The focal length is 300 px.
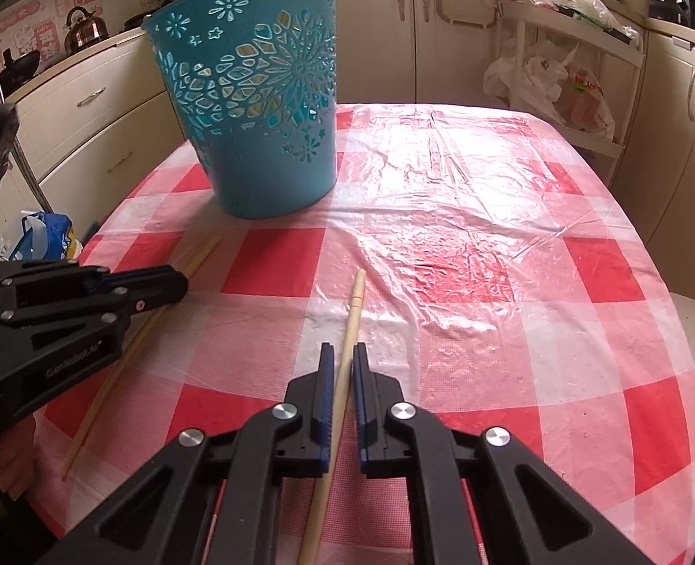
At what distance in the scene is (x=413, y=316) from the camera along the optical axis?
14.4cm

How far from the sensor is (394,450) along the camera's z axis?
0.07m

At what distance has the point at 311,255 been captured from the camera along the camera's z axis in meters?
0.18

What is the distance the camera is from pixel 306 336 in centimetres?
14.2

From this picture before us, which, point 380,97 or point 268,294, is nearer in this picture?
point 268,294

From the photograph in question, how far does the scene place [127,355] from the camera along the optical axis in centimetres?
13.9

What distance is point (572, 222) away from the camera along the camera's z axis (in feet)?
0.59

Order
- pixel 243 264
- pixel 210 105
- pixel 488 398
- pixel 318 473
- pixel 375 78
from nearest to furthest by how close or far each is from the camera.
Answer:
pixel 318 473, pixel 488 398, pixel 210 105, pixel 243 264, pixel 375 78

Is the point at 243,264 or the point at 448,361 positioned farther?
the point at 243,264

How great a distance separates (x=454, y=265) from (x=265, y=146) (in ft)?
0.43

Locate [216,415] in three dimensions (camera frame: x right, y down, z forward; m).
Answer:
(-0.059, 0.060, 0.118)

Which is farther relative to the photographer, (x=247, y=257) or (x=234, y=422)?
(x=247, y=257)

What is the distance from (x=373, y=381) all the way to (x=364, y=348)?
2.7 cm

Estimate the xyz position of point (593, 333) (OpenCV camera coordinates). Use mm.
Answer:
(133, 28, 121)

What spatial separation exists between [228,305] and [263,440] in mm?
108

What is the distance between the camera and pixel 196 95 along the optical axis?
0.425 feet

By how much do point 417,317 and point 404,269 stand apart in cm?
3.3

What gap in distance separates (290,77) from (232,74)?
3.2 cm

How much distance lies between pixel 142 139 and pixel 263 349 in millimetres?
1406

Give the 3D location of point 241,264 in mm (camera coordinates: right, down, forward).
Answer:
(-66, -11, 179)

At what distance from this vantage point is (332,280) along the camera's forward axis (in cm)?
16.5

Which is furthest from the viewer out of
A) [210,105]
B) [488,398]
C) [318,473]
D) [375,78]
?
[375,78]

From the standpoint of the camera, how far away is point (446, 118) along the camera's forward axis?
0.30 meters
